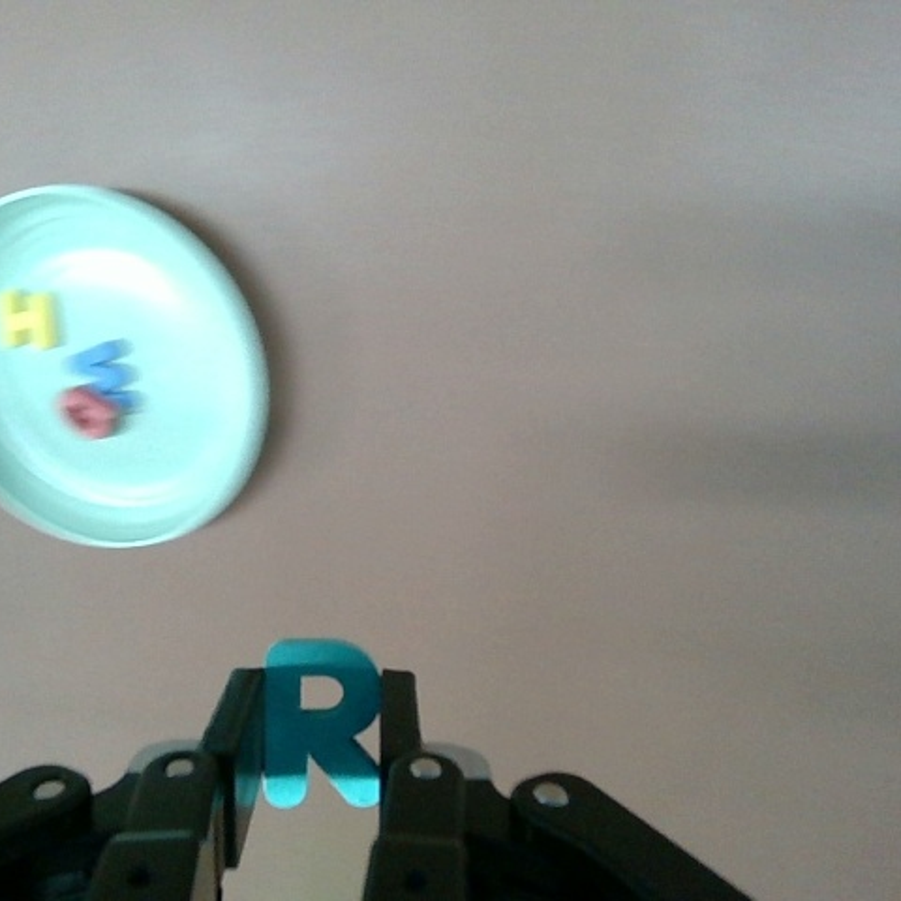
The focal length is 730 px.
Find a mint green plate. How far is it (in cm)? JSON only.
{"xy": [121, 273], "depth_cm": 38.8}
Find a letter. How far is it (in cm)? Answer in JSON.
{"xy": [25, 318], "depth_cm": 40.5}
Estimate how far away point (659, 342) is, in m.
0.352
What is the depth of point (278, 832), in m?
0.515
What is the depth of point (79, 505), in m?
0.435
